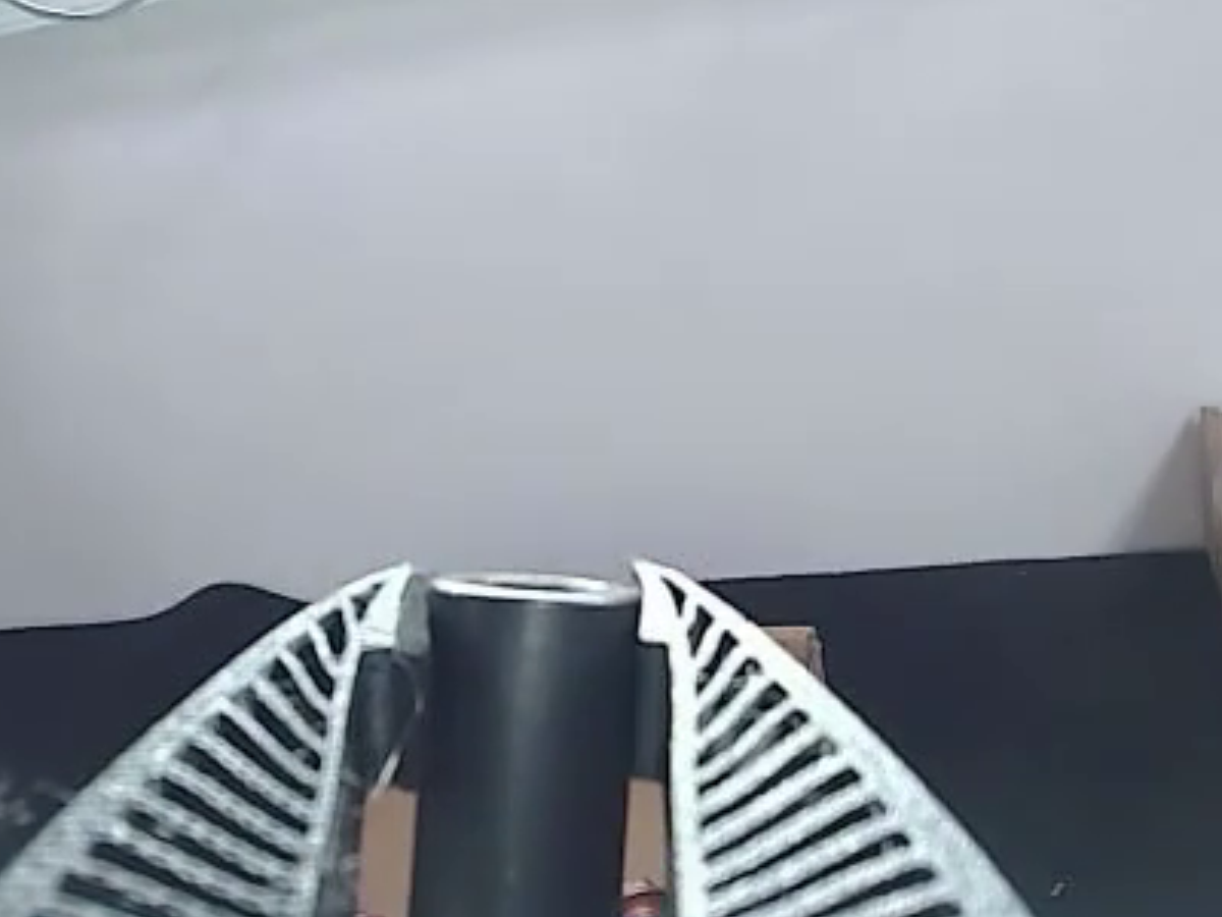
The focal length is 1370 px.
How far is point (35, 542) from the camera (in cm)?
62.5
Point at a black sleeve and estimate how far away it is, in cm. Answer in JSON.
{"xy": [523, 793], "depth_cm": 12.2}
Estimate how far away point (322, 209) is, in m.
0.520
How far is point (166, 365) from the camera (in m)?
0.568
